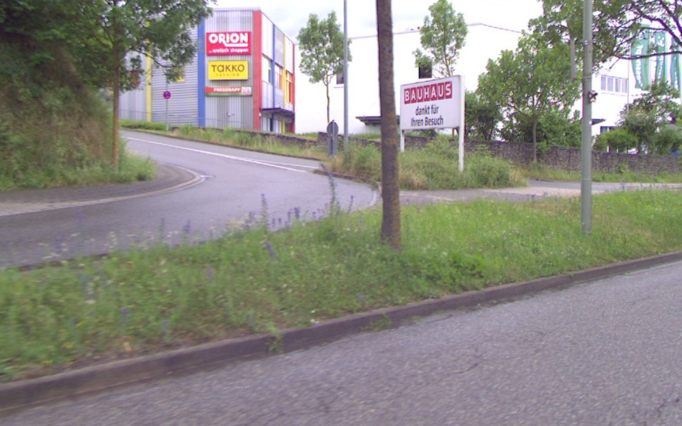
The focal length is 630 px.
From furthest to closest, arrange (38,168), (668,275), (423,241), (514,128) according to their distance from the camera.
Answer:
(514,128) > (38,168) > (668,275) > (423,241)

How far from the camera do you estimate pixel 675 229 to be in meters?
13.0

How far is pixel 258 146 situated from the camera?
33.9 metres

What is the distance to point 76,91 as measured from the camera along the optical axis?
16.8m

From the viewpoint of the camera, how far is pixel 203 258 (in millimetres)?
6408

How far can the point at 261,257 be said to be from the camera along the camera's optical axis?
6.74 meters

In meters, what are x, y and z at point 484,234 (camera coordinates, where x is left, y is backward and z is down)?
(-2.05, -9.09, 0.29)

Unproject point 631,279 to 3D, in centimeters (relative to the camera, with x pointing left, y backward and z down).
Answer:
(-402, -895, 87)

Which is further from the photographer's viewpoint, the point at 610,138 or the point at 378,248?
the point at 610,138

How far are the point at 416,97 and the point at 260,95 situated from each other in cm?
3220

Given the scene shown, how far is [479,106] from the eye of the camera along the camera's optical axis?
28269mm

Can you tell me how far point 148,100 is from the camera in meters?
54.7

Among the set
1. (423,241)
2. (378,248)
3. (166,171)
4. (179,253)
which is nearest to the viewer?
(179,253)

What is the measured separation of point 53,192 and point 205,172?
782cm

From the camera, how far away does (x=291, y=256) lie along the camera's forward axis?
22.0ft

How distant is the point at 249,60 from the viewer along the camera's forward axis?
50884 mm

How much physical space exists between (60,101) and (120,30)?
2470 millimetres

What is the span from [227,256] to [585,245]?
5830 millimetres

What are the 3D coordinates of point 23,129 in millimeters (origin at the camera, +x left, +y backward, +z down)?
(7478, -14402, -1888)

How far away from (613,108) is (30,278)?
46.7 metres

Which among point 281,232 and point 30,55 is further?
point 30,55

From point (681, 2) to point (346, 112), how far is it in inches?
1301
